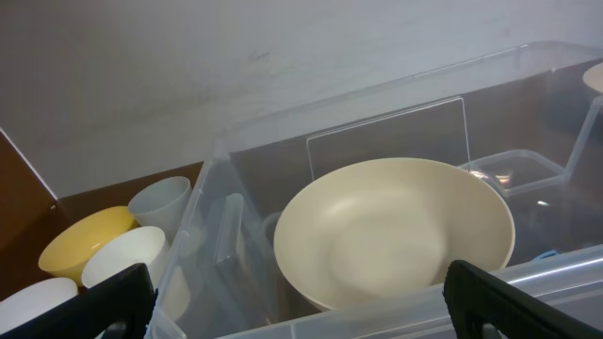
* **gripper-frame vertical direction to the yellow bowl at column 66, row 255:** down
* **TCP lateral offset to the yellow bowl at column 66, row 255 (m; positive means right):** -0.31
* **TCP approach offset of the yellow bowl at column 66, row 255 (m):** 0.24
